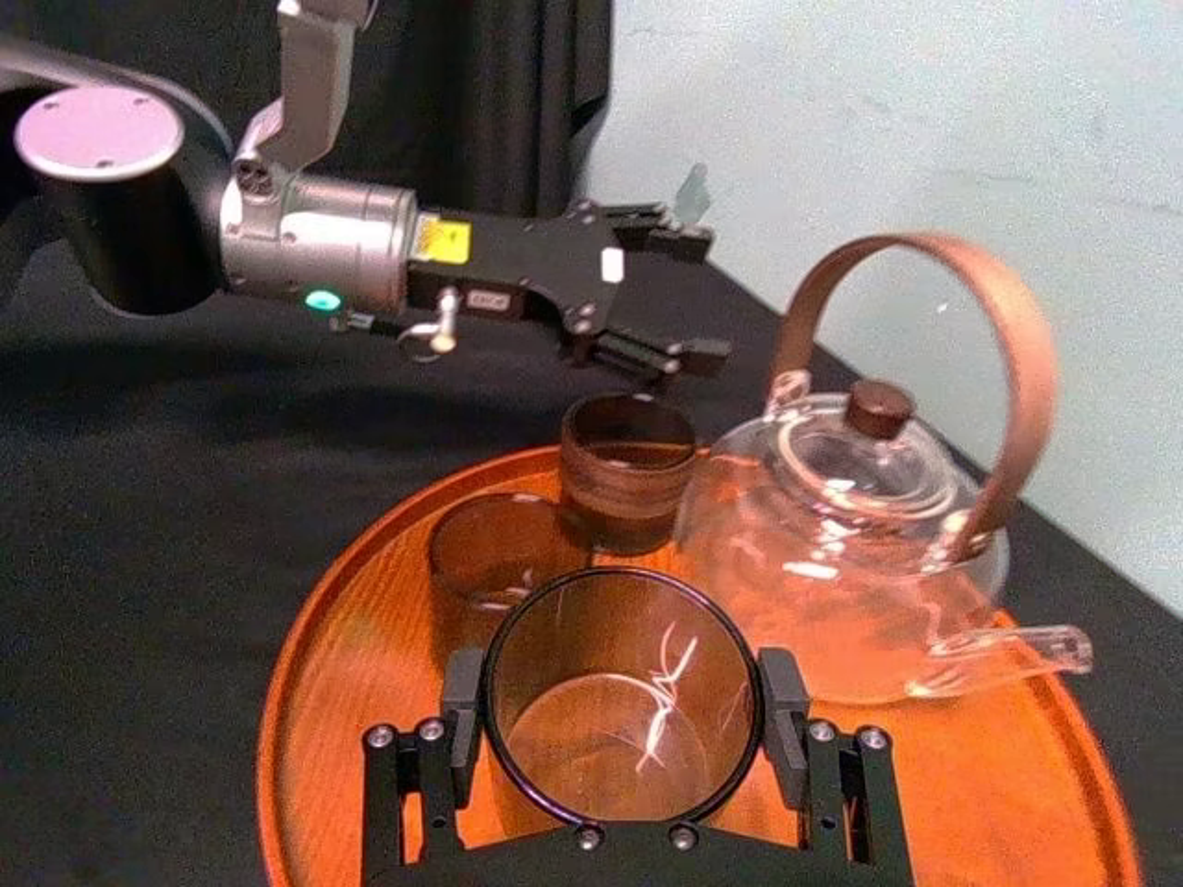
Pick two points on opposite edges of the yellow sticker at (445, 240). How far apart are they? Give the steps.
Physical size ≈ 2.4 cm
Endpoints: (420, 236), (471, 246)
Size in pixels = √((471 − 420)² + (246 − 236)²) = 52 px
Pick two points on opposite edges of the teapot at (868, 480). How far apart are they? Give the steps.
Physical size ≈ 18.7 cm
Endpoints: (839, 248), (896, 699)
Size in pixels = √((896 − 839)² + (699 − 248)²) = 455 px
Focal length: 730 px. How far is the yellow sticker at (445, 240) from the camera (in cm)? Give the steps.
Distance from the camera = focal length × physical size / size in pixels = 730 × 2.4 / 52 = 33.7 cm
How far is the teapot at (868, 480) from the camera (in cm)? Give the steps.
Distance from the camera = focal length × physical size / size in pixels = 730 × 18.7 / 455 = 30.0 cm
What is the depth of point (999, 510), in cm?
25.9
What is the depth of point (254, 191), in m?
0.31
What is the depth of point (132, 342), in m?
0.52
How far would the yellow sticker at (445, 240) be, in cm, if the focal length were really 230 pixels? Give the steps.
Distance from the camera = focal length × physical size / size in pixels = 230 × 2.4 / 52 = 10.6 cm
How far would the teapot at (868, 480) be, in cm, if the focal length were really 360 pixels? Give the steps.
Distance from the camera = focal length × physical size / size in pixels = 360 × 18.7 / 455 = 14.8 cm
